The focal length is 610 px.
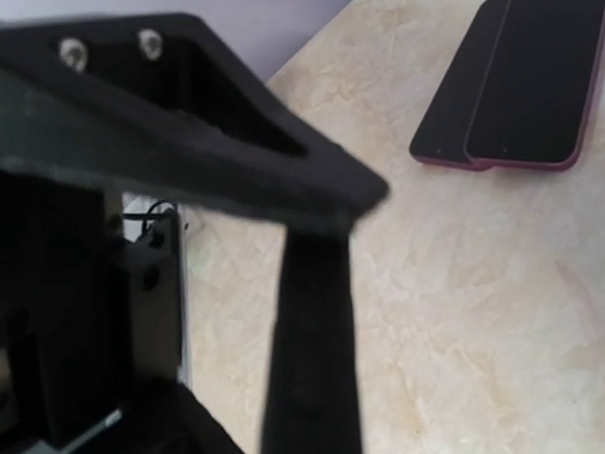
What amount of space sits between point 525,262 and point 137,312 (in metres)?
0.23

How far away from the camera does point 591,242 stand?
0.30 meters

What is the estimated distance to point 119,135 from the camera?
94mm

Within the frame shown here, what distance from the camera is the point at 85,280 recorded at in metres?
0.15

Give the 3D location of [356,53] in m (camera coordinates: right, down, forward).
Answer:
(0.051, -0.164, 0.564)

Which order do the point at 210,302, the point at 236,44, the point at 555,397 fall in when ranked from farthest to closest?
the point at 236,44, the point at 210,302, the point at 555,397

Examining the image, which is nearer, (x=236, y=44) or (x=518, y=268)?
(x=518, y=268)

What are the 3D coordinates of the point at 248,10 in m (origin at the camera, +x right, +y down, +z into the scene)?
(-0.059, -0.238, 0.652)

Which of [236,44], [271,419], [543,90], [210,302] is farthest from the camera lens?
[236,44]

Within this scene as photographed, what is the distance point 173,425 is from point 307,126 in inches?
4.40

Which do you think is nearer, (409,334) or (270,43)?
(409,334)

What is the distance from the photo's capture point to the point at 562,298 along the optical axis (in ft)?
0.98

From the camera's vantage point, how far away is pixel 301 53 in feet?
2.13

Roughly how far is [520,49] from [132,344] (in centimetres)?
32.4

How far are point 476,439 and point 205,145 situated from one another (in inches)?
10.03

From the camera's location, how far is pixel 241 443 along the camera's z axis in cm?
41.6

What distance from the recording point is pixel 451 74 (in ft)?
1.42

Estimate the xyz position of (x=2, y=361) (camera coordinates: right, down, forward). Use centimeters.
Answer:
(-7.8, 3.5, 14.8)

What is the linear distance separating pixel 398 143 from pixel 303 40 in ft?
0.94

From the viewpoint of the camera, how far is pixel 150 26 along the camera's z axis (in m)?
0.12

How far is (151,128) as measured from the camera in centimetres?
9.4

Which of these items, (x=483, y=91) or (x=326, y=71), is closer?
(x=483, y=91)

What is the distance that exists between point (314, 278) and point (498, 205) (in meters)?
0.29
